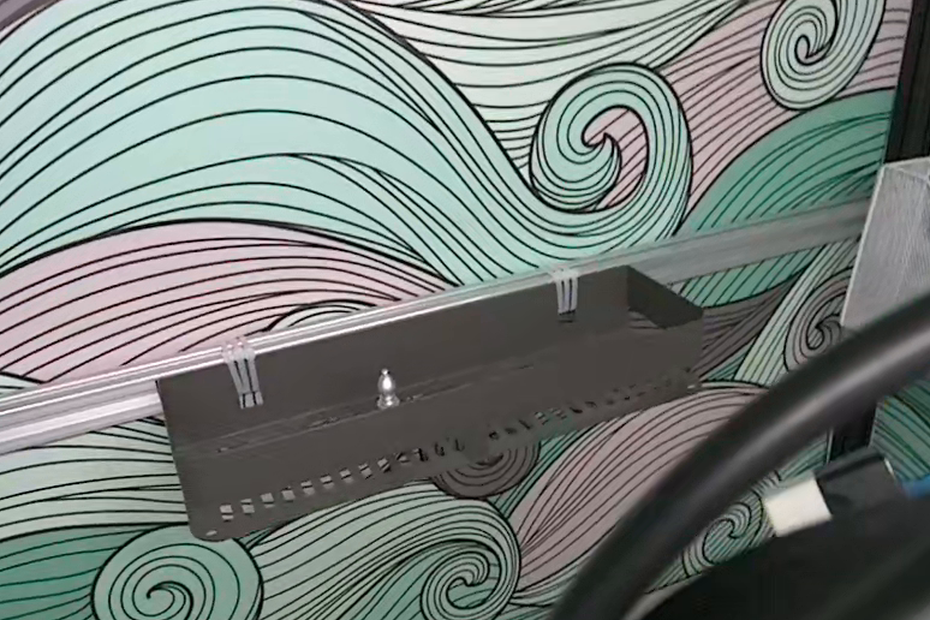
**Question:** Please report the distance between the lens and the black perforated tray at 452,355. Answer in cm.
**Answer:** 67.6 centimetres

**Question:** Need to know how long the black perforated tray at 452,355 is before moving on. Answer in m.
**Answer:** 0.384 metres

